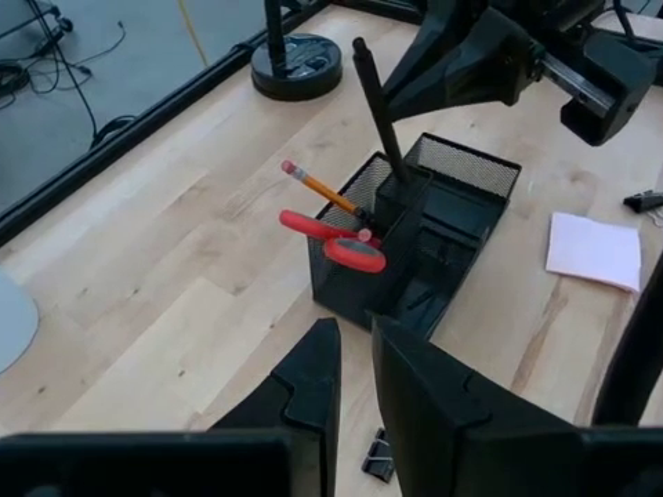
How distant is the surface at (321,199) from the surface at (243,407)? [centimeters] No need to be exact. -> They're about 43 centimeters apart.
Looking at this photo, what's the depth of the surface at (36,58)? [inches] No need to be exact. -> About 92 inches from the camera.
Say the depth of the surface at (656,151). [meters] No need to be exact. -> Roughly 0.51 meters.
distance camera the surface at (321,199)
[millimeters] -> Maybe 484 millimeters.
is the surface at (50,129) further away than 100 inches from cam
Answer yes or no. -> no
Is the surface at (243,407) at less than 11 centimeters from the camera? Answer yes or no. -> yes
